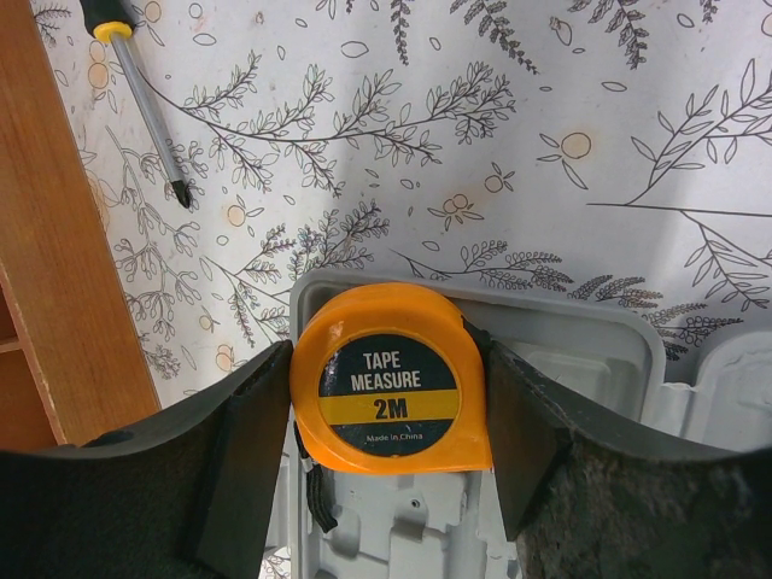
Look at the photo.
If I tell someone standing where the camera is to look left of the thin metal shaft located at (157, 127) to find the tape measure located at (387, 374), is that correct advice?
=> no
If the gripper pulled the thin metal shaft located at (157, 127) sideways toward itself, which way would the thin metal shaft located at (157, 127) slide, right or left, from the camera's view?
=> right
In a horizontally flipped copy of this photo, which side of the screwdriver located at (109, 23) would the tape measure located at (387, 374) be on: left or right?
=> left
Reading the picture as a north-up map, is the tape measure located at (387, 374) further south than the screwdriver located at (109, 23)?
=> yes
